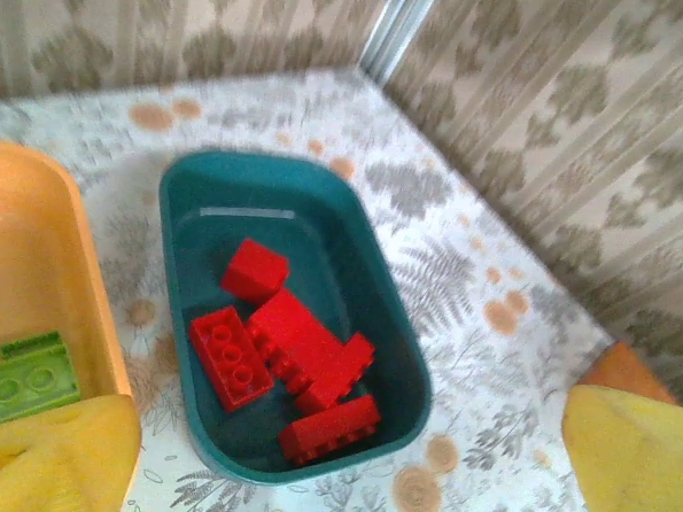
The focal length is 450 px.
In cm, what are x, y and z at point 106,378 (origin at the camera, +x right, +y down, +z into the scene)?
(-12.9, 6.7, 24.4)

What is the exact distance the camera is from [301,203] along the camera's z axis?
415mm

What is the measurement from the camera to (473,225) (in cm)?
55.5

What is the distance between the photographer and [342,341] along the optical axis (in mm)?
374

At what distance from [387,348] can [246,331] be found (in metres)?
0.107

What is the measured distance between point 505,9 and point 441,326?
0.406 metres

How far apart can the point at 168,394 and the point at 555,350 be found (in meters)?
0.395

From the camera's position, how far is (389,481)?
1.070 feet

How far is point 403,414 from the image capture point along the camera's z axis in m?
0.310

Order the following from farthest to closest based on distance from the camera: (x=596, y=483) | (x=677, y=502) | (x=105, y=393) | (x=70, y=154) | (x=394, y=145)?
(x=394, y=145) > (x=70, y=154) > (x=105, y=393) > (x=596, y=483) > (x=677, y=502)

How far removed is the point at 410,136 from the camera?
61.5 centimetres

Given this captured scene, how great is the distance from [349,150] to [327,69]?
0.190 meters

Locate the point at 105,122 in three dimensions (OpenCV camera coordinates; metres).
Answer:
(-0.216, -0.123, 0.404)

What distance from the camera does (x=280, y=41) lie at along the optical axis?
0.547 metres

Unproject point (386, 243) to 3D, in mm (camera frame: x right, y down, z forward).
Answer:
(47, -13, 470)

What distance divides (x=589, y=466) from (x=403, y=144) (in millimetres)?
544

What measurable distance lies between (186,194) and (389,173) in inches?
10.43

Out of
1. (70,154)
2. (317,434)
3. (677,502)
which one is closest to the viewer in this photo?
(677,502)

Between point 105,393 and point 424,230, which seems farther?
point 424,230

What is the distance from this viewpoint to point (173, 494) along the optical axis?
10.49 inches

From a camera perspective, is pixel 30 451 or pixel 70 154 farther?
pixel 70 154

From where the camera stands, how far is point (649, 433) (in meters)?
0.069

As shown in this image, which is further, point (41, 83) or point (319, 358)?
point (41, 83)
